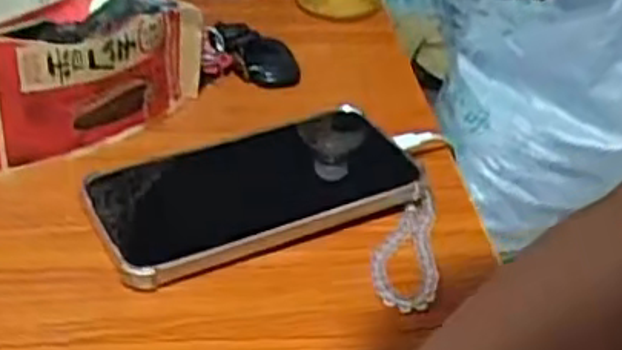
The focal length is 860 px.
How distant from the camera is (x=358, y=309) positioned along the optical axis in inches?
15.66

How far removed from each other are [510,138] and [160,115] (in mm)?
627

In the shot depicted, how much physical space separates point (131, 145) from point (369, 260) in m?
0.162

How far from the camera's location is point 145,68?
477 millimetres

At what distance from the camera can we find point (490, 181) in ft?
3.448

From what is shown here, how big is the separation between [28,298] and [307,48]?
279mm

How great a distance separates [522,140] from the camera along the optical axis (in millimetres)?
1034

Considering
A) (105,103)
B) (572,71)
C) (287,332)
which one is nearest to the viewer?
(287,332)

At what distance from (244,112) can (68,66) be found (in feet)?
0.408

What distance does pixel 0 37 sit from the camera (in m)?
0.422

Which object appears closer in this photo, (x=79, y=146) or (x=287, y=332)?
(x=287, y=332)

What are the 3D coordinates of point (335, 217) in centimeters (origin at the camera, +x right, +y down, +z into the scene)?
(1.2, 2.1, 43.1)

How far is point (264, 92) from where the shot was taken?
551 millimetres

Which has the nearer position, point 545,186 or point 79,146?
point 79,146

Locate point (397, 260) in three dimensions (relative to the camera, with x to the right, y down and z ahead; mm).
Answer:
(42, 42, 424)

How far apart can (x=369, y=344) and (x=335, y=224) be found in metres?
0.075

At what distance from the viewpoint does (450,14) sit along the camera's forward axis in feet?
5.791

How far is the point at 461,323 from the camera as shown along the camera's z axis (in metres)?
0.306

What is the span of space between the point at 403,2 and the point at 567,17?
590 mm

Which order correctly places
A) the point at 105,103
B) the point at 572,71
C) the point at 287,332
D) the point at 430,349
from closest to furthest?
the point at 430,349 < the point at 287,332 < the point at 105,103 < the point at 572,71

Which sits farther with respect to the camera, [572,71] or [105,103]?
[572,71]

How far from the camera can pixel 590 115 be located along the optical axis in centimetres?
101.0

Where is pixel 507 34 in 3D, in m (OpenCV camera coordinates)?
(0.244, -0.174, 1.070)
